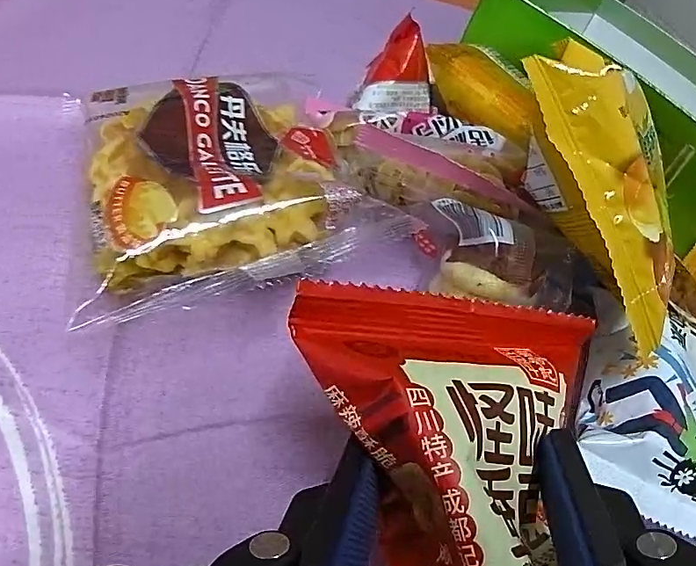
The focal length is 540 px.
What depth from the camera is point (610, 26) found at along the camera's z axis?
40.0cm

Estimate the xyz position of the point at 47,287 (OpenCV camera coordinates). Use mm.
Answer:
(-94, 1, 151)

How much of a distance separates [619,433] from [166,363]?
0.13 m

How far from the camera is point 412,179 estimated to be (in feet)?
0.59

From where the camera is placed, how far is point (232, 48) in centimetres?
26.9

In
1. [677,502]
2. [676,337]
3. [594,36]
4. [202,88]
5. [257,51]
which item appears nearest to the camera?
[677,502]

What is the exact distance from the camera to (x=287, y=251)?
158 mm

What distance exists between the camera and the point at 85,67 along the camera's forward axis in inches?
8.97

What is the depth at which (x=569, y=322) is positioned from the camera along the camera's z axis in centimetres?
11.7

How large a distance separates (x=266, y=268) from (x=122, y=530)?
3.23 inches

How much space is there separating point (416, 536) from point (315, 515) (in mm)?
25

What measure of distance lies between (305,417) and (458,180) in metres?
0.09

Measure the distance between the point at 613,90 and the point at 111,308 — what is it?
15.8 centimetres

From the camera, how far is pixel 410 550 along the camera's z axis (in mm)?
98

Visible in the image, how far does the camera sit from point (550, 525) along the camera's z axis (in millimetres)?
87

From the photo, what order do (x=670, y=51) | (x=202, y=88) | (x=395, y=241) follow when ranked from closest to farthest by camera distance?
(x=202, y=88) < (x=395, y=241) < (x=670, y=51)

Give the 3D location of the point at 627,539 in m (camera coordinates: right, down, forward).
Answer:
(0.043, 0.042, 0.072)

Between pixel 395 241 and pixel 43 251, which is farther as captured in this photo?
pixel 395 241

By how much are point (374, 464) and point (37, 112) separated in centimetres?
20.2

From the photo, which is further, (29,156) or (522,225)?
(29,156)

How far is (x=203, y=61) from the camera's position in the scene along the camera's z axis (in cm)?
25.3

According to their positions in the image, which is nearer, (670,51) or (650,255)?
(650,255)

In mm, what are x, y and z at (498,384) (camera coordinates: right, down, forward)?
(31, 21, 107)
